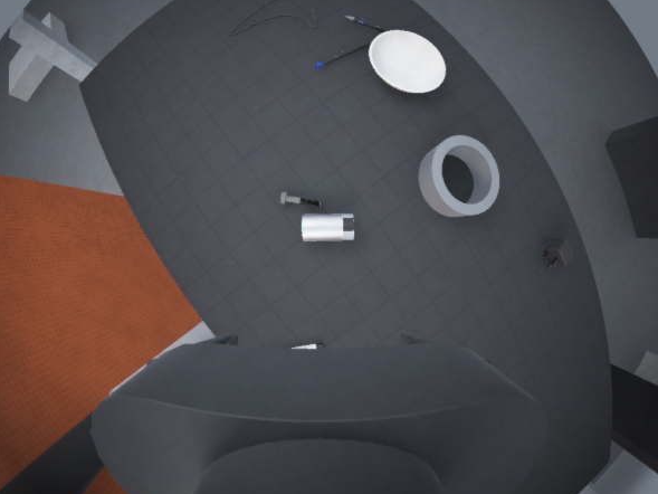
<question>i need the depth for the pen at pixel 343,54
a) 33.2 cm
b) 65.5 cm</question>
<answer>a</answer>
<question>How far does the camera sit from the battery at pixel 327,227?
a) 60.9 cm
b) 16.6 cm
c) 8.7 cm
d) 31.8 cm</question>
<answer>d</answer>
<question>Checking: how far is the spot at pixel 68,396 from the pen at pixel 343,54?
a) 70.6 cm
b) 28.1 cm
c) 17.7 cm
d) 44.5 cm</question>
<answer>a</answer>
